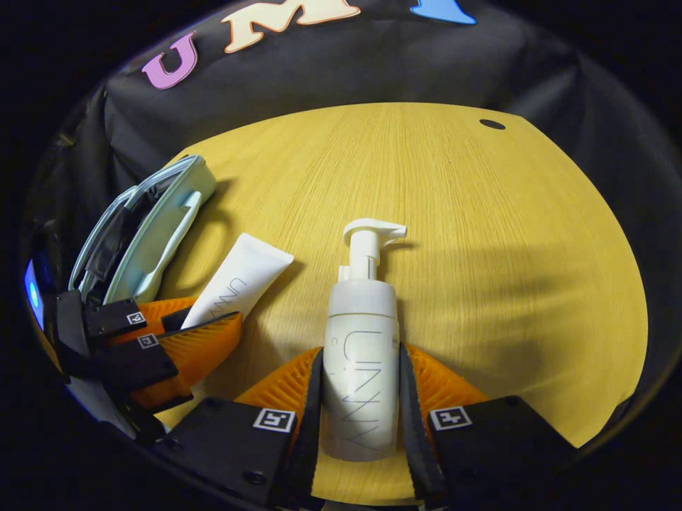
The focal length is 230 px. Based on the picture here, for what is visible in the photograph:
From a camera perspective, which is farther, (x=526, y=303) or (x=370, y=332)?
(x=526, y=303)

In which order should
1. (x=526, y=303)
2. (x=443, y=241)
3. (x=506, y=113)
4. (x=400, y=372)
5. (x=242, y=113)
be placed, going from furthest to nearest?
(x=242, y=113) > (x=506, y=113) > (x=443, y=241) > (x=526, y=303) > (x=400, y=372)

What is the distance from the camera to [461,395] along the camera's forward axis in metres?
0.074

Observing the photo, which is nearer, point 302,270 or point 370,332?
point 370,332

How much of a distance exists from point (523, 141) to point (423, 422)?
1.727 ft

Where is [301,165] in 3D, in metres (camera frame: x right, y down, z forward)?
(-0.065, -0.161, 0.329)

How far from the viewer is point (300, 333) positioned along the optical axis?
176 mm

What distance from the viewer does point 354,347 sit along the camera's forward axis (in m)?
0.114

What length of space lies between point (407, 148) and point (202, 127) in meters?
0.723

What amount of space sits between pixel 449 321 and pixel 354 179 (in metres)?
0.221

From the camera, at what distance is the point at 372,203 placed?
247 mm

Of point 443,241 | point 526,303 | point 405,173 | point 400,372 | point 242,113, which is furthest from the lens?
point 242,113

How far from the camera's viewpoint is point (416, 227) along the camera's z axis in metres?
0.216

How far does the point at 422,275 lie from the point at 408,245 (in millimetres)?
37

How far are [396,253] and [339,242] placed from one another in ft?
0.188

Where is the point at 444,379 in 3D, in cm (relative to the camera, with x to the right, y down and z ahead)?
(5.1, 7.2, 9.1)

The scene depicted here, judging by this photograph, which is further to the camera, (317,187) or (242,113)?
(242,113)

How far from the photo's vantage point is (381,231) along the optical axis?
0.171m

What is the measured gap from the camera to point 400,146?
31.3 cm

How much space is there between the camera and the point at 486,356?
5.19 inches

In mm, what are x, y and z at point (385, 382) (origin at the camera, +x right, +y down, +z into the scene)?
(22, 78, 102)

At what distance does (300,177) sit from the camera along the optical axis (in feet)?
1.008

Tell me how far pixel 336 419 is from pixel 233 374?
0.118 meters
